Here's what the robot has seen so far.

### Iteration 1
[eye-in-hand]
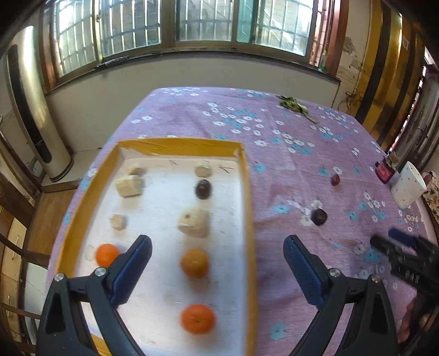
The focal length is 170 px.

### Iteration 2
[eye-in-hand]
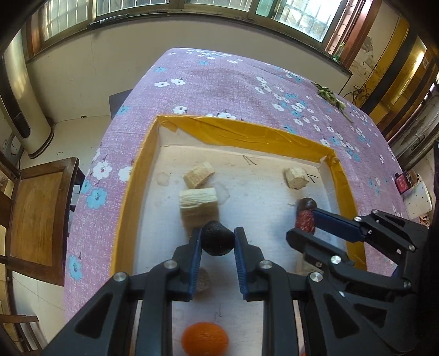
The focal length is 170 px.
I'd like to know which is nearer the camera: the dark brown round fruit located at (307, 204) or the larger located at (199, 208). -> the larger
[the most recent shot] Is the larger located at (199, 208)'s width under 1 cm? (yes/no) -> no
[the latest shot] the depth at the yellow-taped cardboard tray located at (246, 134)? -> 17.7 cm
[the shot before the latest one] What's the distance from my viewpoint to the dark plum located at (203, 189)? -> 23.1 cm
